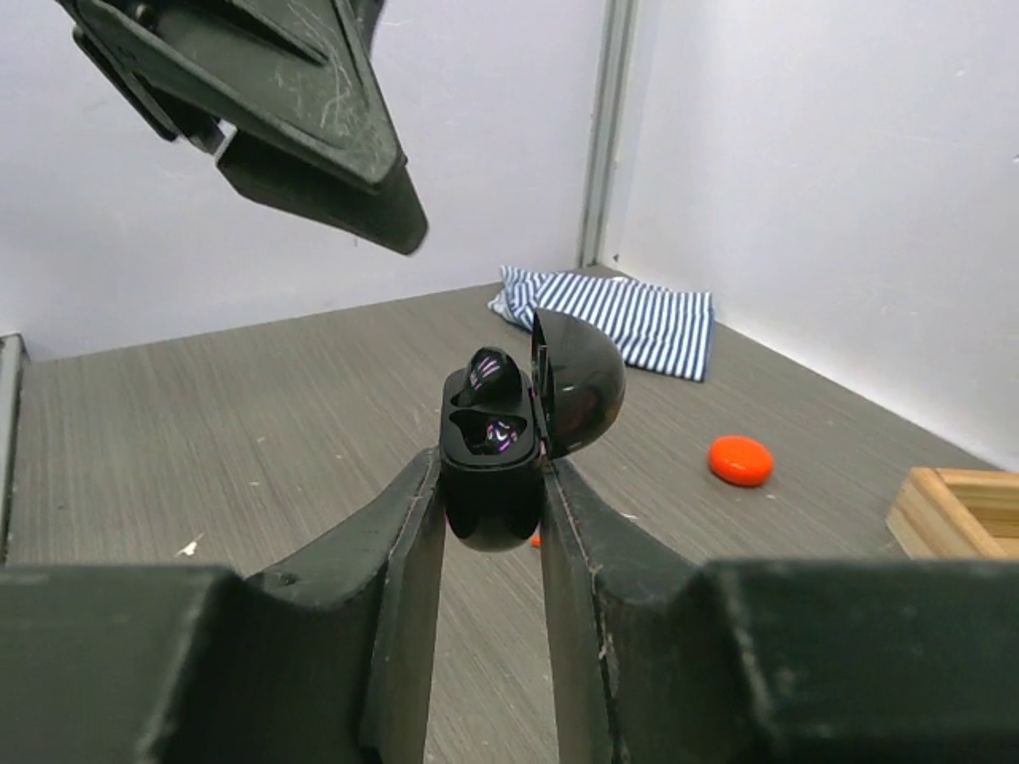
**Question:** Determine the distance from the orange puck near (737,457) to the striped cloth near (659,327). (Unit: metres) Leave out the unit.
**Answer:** 0.244

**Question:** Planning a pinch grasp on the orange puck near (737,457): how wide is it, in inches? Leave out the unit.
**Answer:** 1.9

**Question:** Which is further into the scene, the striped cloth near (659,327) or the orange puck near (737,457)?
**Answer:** striped cloth

